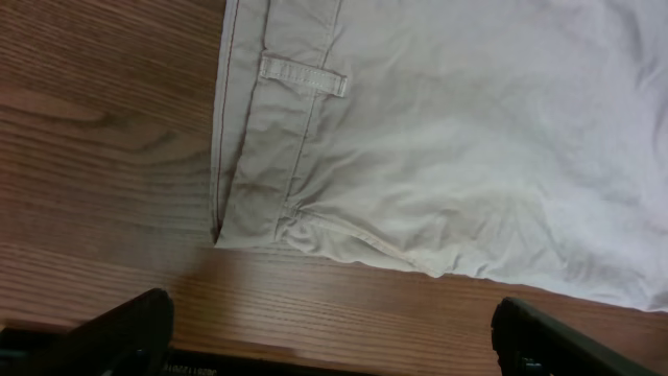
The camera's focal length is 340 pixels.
camera to the spot at pixel <54, 227> distance pls
(Unit: centimeters)
24.6 centimeters.
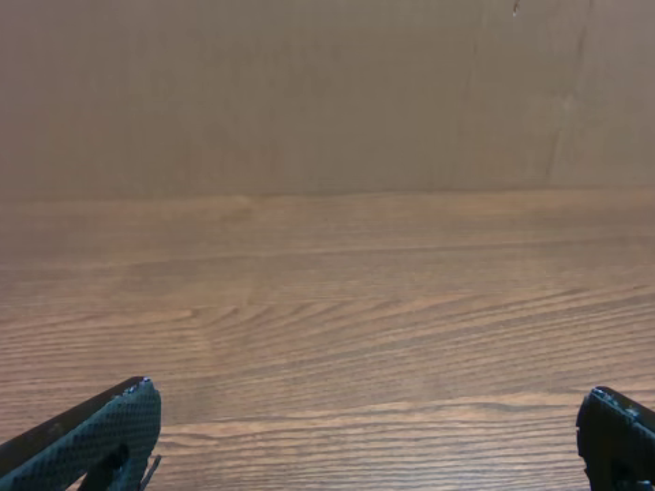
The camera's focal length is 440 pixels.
camera to the spot at pixel <53, 94> distance pls
(Unit: centimeters)
53.9 centimeters.
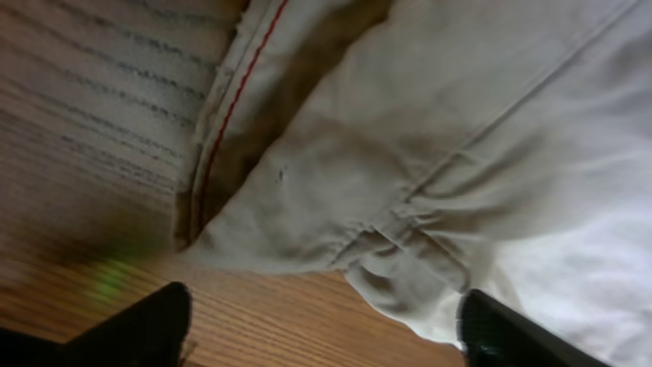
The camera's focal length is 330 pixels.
camera to the spot at pixel <206, 109> distance pls
(Unit: centimeters)
8.2 centimeters.
